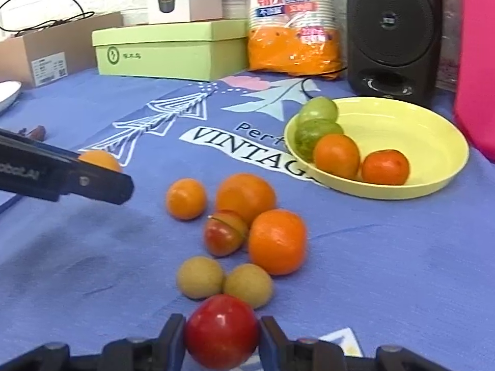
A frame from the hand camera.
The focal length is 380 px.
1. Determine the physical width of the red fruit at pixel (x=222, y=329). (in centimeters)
2.5
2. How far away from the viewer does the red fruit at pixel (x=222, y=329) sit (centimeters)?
12.4
